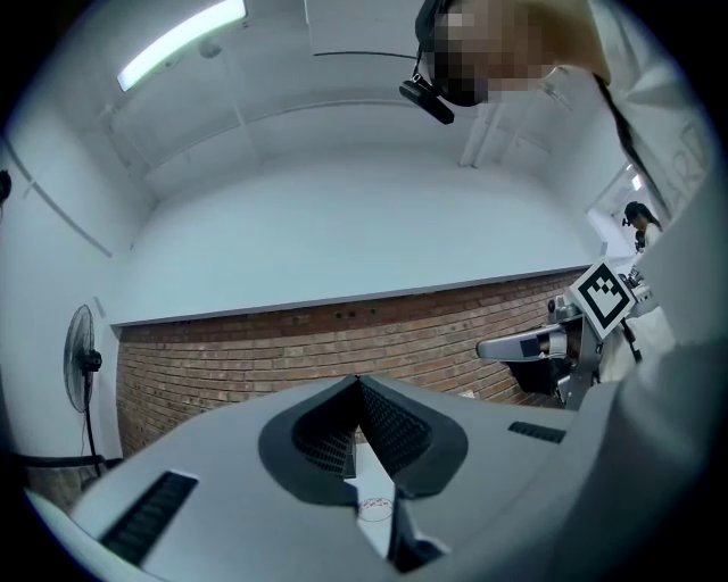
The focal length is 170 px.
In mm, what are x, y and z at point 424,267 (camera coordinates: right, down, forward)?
(361, -140, 986)

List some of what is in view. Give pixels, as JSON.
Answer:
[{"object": "tape", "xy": [375, 509]}]

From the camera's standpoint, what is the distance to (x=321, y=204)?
1182 mm

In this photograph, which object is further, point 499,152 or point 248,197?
point 499,152

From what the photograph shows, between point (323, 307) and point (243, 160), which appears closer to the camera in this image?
point (323, 307)

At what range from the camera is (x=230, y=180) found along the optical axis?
4.501 ft

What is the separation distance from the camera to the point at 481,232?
115.5 cm

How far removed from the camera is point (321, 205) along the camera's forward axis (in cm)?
117.7

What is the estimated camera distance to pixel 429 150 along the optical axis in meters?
1.69

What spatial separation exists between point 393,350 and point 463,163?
2215 millimetres

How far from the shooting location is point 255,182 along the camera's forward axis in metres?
1.32

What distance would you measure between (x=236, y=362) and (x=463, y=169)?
2726 mm

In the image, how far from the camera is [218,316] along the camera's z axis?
907 mm

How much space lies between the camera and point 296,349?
899 millimetres

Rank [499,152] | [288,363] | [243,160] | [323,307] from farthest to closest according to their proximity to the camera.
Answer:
[499,152], [243,160], [323,307], [288,363]

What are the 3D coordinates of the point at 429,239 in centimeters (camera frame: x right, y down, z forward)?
(43.5, -34.8, 108.2)

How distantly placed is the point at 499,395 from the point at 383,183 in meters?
1.78

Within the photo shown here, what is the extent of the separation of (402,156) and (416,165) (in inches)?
8.86
